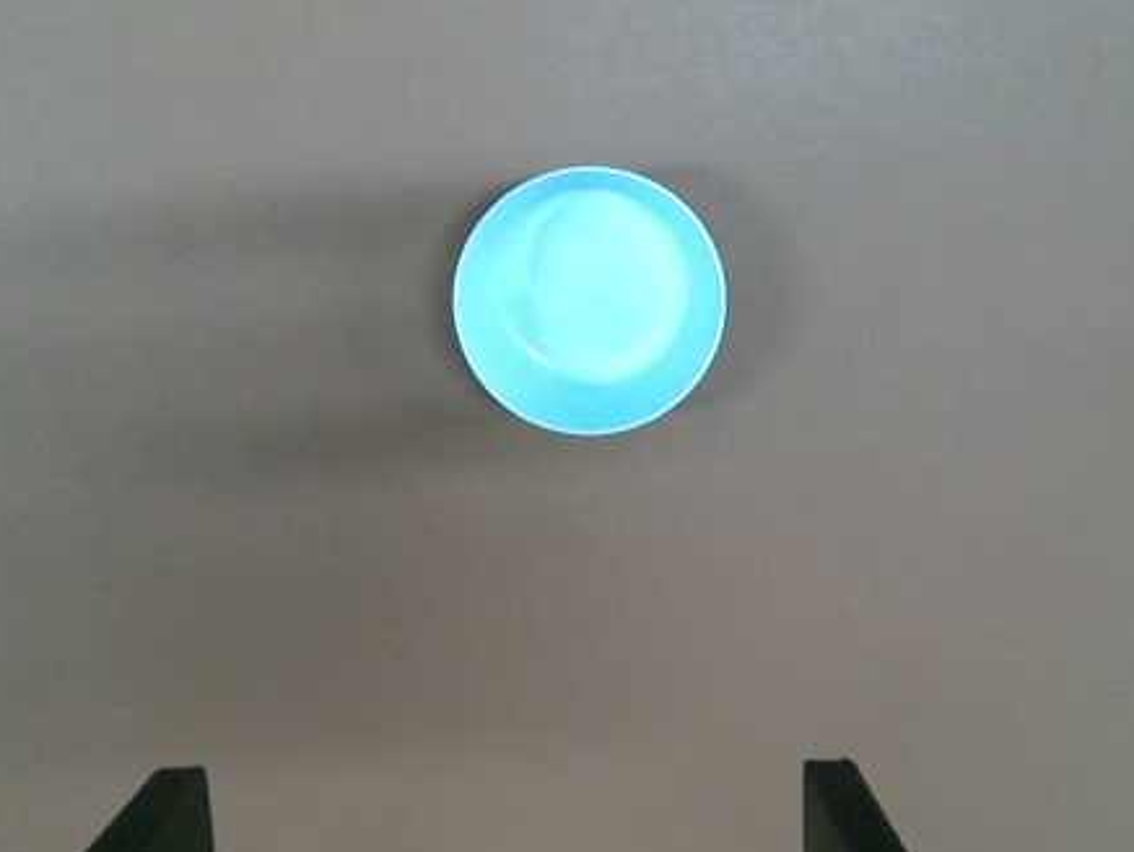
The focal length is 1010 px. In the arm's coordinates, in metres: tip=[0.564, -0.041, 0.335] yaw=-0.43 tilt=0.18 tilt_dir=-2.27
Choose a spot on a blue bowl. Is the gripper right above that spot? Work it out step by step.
Blue bowl: pixel (592, 300)
Going straight down, the gripper lands at: (579, 335)
Gap right in the picture ≈ 0.006 m
Gap up in the picture ≈ 0.017 m
Picture right, in the arm's axes = (cos(yaw), sin(yaw)) = (cos(-0.43), sin(-0.43)) = (0.909, -0.417)
Picture up, in the arm's axes = (-sin(yaw), cos(yaw)) = (0.417, 0.909)
Move = gap right · picture right + gap up · picture up = 0.006 · (0.909, -0.417) + 0.017 · (0.417, 0.909) = (0.013, 0.013) m
Target = tip + move = (0.564, -0.041) + (0.013, 0.013) = (0.577, -0.028) m
Distance to move = √(0.013² + 0.013²) = 0.018 m
Lined up (within 0.02 m)? 0.018 < 0.02, so yes
